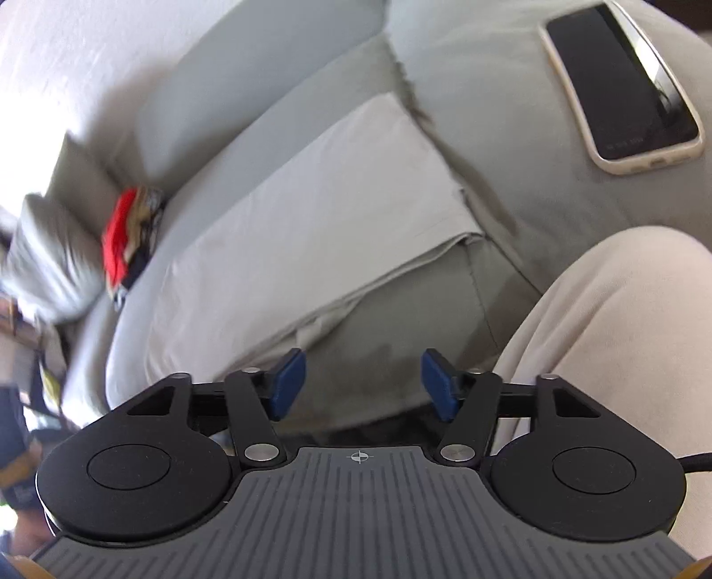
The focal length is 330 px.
| viewer distance to the spot at 362,343 | 23 centimeters |
| the spot at 367,202 distance to camera | 28 centimeters |
| viewer distance to the spot at 582,173 | 16 centimeters |
